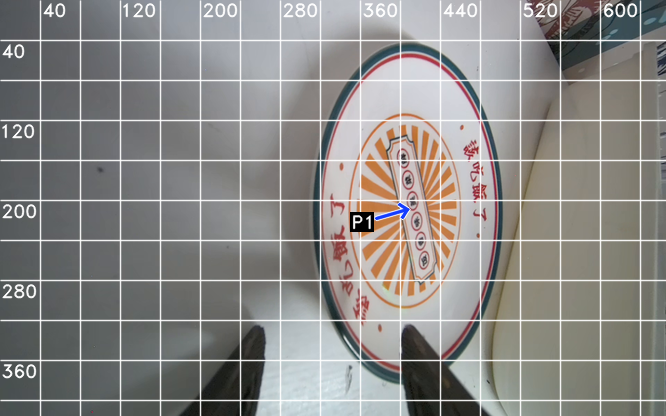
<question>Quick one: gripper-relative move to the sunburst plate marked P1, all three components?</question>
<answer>right 0.048 m / up 0.020 m / forward 0.066 m</answer>
